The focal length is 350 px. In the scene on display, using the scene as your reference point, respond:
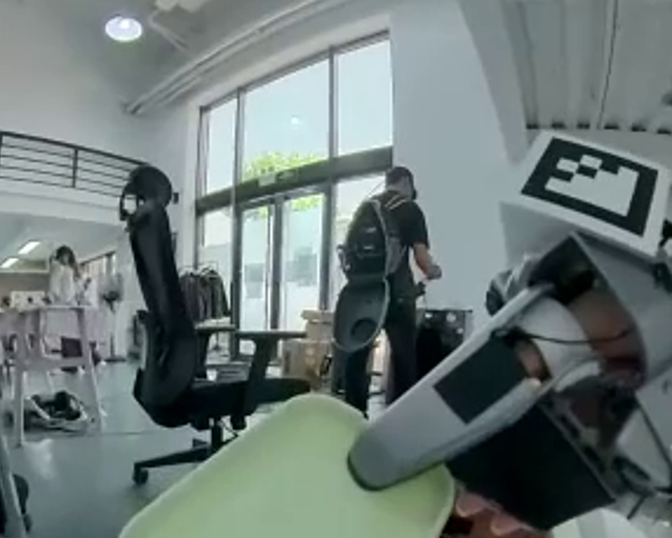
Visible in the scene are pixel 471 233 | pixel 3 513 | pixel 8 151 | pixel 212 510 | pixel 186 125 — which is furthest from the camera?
pixel 186 125

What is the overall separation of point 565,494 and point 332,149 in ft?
15.162

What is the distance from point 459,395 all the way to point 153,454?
1.663 m

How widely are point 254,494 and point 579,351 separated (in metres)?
0.131

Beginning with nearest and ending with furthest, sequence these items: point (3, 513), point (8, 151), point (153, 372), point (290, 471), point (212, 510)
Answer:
point (212, 510), point (290, 471), point (3, 513), point (153, 372), point (8, 151)

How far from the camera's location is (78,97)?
478.9 centimetres

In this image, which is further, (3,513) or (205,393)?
(205,393)

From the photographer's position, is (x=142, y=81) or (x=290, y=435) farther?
(x=142, y=81)

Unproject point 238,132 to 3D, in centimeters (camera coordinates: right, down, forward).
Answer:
(-133.5, -204.7, 527.0)

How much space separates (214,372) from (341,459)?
4.268 ft

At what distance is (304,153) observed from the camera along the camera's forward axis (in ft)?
15.425

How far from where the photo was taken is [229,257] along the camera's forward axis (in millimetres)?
5077

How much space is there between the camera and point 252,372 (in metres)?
1.015

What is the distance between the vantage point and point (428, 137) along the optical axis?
144.37 inches

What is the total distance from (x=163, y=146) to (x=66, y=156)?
152.2 cm

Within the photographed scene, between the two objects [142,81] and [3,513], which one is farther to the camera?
[142,81]

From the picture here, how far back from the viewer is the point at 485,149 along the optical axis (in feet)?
11.150

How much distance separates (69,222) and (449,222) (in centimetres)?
518.4

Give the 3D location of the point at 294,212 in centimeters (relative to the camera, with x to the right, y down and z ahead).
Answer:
(-50.5, -72.6, 469.2)

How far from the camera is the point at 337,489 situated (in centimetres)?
11.8

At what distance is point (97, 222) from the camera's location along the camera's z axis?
4.983 metres

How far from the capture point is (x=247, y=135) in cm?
523.2

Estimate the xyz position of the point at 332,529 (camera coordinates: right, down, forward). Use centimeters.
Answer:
(0.2, 9.1, 10.4)
